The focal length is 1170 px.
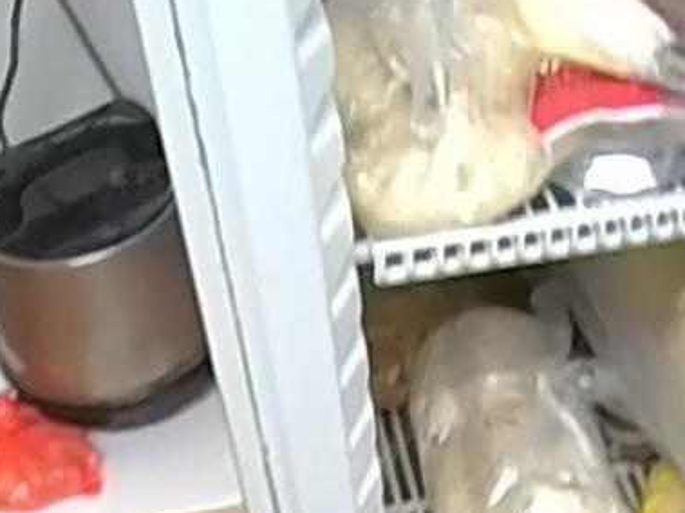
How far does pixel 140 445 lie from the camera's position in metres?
0.95

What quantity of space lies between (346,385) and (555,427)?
0.25 meters

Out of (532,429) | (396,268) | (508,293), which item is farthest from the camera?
(508,293)

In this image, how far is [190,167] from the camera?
1.258 ft

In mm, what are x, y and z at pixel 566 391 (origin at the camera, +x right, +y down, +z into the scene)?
(145, 88, 753)

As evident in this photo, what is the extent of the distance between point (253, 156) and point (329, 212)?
0.284ft

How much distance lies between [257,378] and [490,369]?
0.36 meters

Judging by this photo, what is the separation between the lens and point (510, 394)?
0.77 metres

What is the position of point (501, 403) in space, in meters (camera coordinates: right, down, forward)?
(0.105, 0.097, 0.768)

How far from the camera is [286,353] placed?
1.464 feet

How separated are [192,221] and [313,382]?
9.5 cm

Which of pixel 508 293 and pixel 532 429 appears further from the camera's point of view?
pixel 508 293

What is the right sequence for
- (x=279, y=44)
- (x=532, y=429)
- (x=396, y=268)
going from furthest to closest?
(x=532, y=429), (x=396, y=268), (x=279, y=44)

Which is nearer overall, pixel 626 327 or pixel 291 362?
pixel 291 362

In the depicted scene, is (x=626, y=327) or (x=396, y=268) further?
(x=626, y=327)

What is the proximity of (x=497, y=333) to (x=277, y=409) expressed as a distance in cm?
35.0

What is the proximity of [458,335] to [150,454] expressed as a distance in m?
0.29

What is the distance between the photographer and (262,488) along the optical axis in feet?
1.59

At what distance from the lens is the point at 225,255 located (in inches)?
16.15

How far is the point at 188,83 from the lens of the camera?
36.5 centimetres

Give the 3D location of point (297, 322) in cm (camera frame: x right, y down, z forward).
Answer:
(-1.7, 2.5, 44.0)

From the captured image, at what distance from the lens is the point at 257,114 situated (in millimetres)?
379

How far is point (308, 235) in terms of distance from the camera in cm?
41.8
